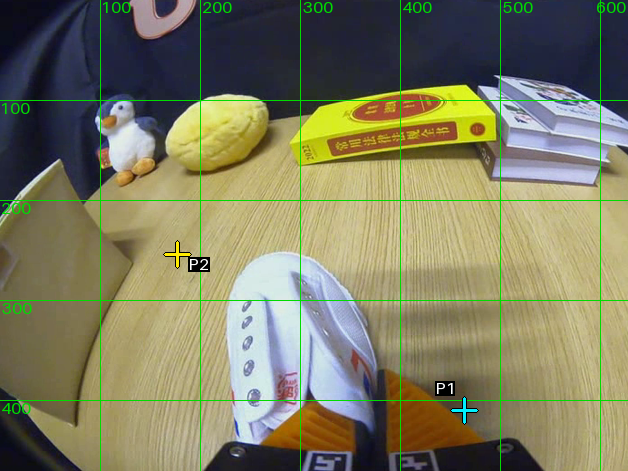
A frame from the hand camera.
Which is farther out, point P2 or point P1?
Point P2.
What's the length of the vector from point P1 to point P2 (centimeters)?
32.9 cm.
